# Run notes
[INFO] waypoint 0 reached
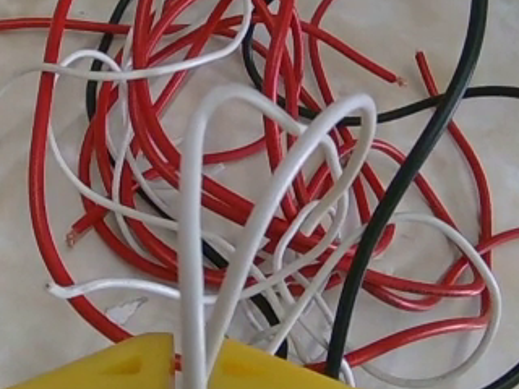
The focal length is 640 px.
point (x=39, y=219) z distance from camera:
154 mm
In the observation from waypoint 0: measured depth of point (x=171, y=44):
206 mm
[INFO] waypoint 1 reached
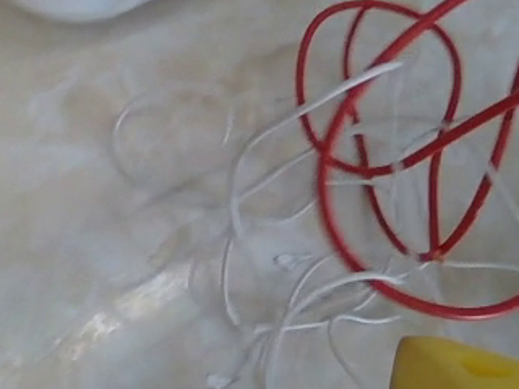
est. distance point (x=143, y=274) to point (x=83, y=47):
84 mm
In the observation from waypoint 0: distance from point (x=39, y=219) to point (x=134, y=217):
27 mm
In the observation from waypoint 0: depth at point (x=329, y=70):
236 mm
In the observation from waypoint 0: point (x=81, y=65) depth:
197 mm
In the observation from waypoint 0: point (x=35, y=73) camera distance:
191 mm
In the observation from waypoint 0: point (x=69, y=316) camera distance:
161 mm
